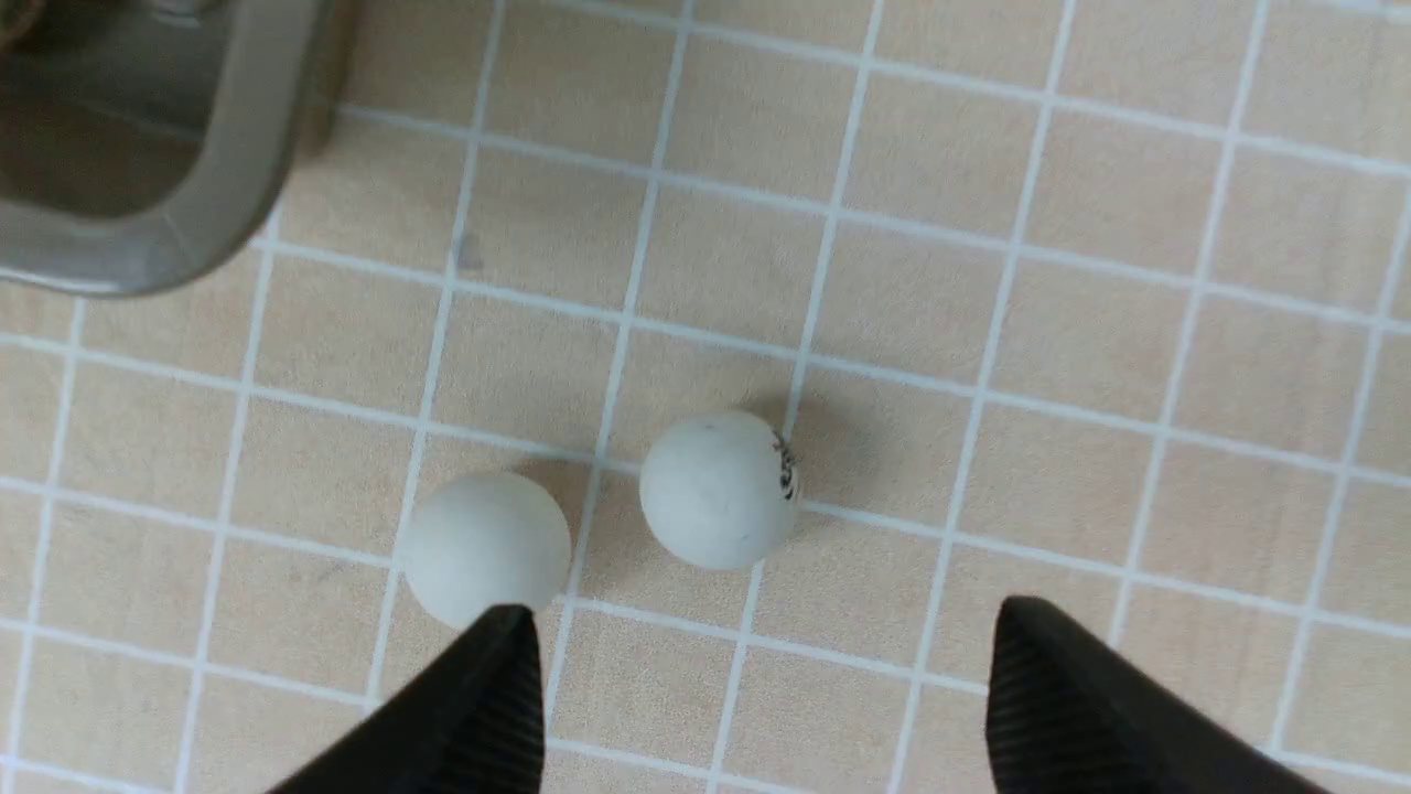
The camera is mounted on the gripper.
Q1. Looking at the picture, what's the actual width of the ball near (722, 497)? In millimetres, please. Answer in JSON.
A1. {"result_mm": 37}

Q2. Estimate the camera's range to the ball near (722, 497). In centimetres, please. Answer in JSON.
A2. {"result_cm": 22.8}

